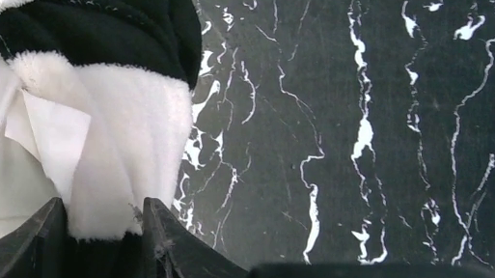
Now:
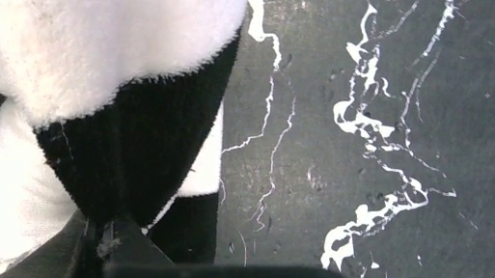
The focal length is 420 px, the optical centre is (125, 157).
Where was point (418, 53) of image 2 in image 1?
[218, 205]
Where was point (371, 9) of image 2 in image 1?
[186, 175]
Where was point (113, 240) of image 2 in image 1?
on the gripper
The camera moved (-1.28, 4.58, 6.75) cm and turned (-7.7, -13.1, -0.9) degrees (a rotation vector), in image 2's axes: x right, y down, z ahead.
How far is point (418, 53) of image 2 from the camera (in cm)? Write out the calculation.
Match in image 1: (218, 205)
Lens distortion: small
Without the rotation = (218, 205) rotated by (7.7, 13.1, 0.9) degrees = (325, 152)
Parallax in y = 152 − 53 = 99 px
Pixels from centre = 152 − 157 = -5 px
Depth = (focal length × move down − pixels from centre × move ahead) ÷ parallax = (420 × 4.58 − (-5) × 6.75) ÷ 99 = (1923.6 − (-33.75)) ÷ 99 = 1957.35 ÷ 99 = 19.8 cm
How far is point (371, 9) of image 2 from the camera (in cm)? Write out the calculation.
Match in image 1: (186, 175)
Lens distortion: small
Without the rotation = (186, 175) rotated by (7.7, 13.1, 0.9) degrees = (290, 119)
Parallax in y = 119 − 9 = 110 px
Pixels from centre = 119 − 157 = -38 px
Depth = (focal length × move down − pixels from centre × move ahead) ÷ parallax = (420 × 4.58 − (-38) × 6.75) ÷ 110 = (1923.6 − (-256.5)) ÷ 110 = 2180.1 ÷ 110 = 19.8 cm
